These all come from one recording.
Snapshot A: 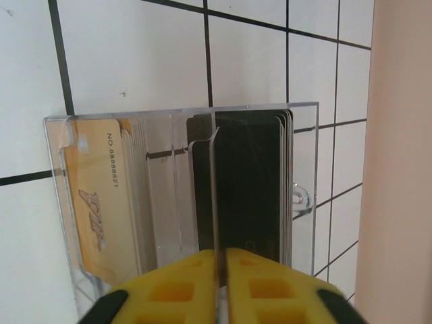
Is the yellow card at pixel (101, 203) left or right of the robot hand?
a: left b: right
a
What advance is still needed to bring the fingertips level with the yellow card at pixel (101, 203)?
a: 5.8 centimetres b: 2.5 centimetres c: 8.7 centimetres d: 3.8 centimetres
d
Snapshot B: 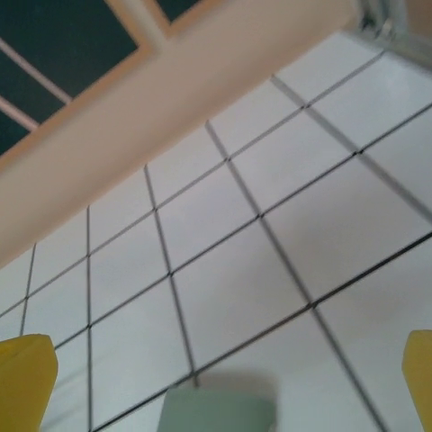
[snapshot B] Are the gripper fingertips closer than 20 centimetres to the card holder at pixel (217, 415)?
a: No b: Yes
b
